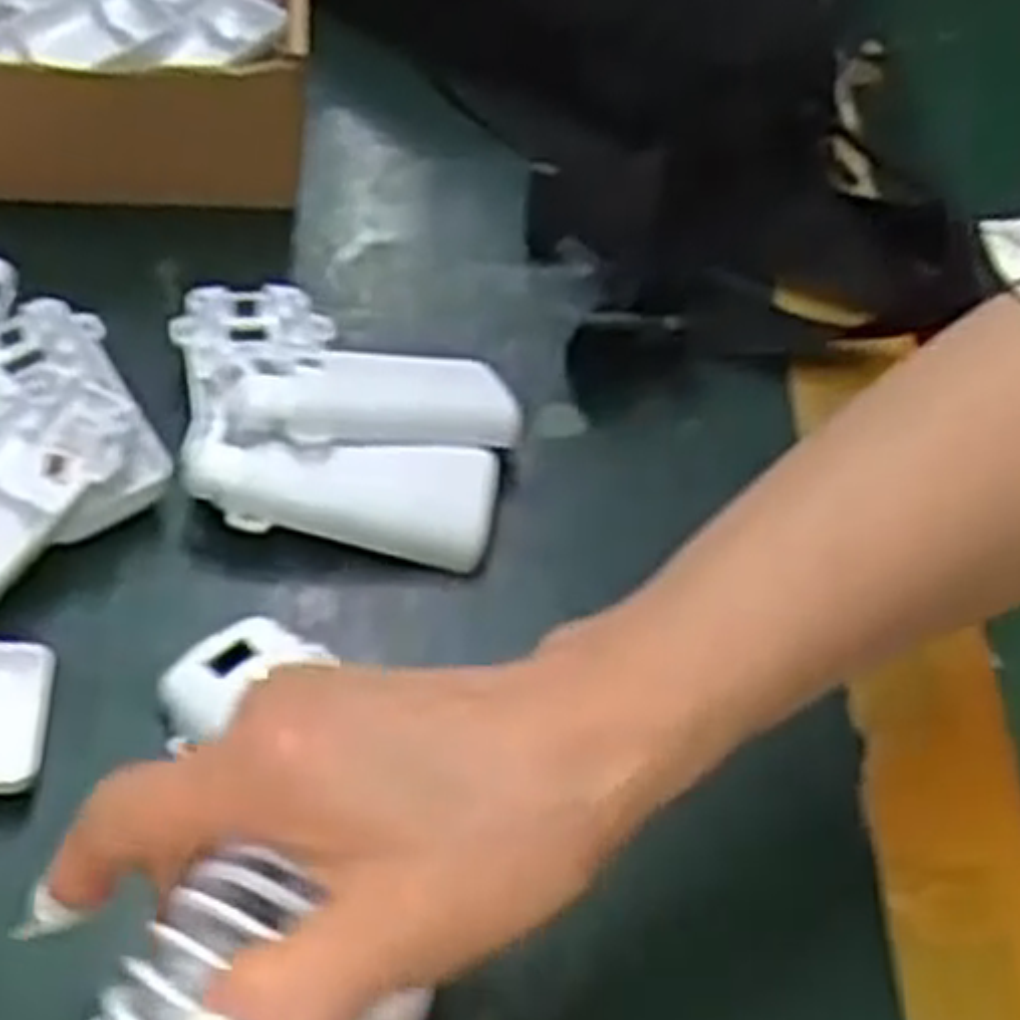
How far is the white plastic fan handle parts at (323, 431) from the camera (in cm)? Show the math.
Edges: (171, 340), (519, 409)
Physical size ≈ 11.3 cm
Size in the image = √((519 - 171)² + (409 - 340)²) = 355 px
Focal length ≈ 1530 px
Distance from the camera = focal length · physical size / size in the image = 1530 · 11.3 / 355 = 48.7 cm
